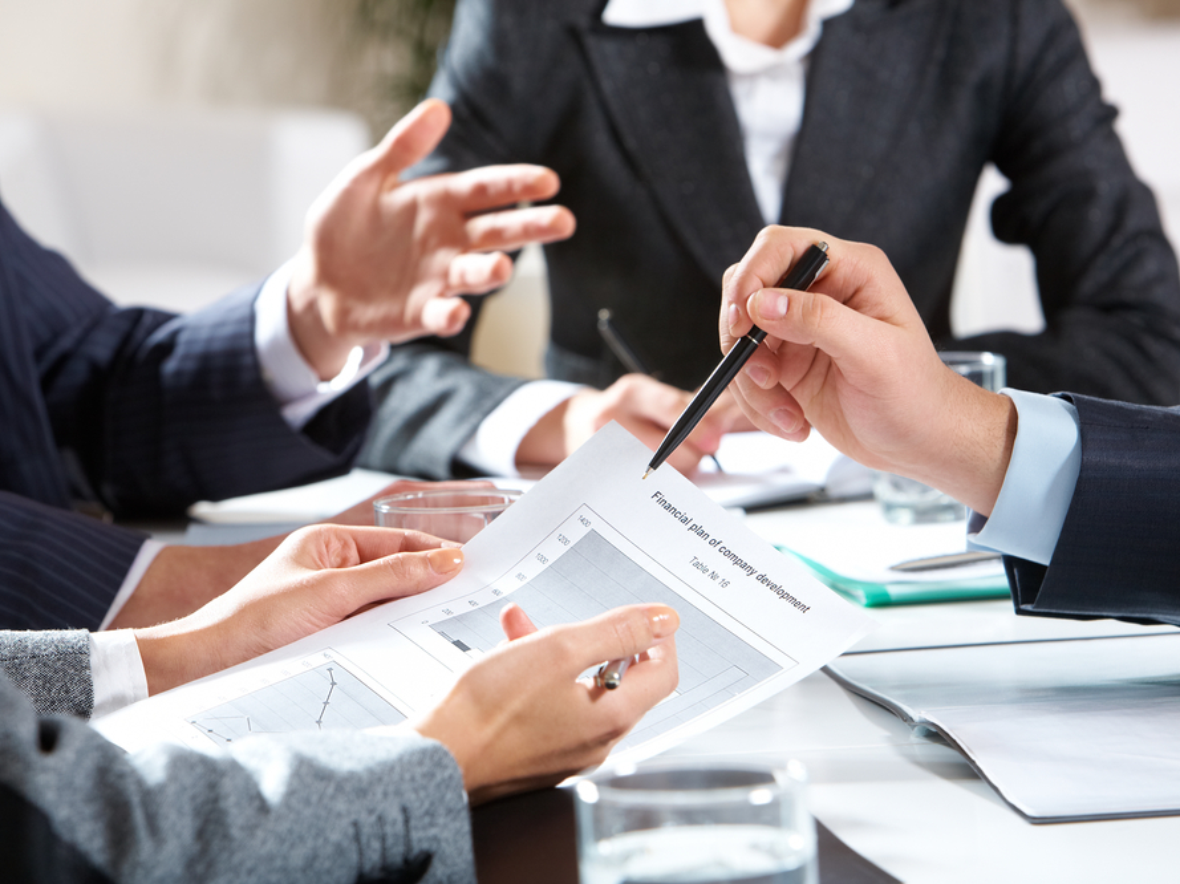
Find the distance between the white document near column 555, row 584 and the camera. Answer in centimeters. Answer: 79.6 cm
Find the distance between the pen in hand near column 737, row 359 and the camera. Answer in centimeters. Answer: 83.7 cm
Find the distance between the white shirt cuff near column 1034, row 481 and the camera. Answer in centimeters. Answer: 83.8 cm
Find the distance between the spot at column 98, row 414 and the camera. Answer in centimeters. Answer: 124.2 cm
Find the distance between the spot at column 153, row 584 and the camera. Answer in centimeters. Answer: 96.0 cm
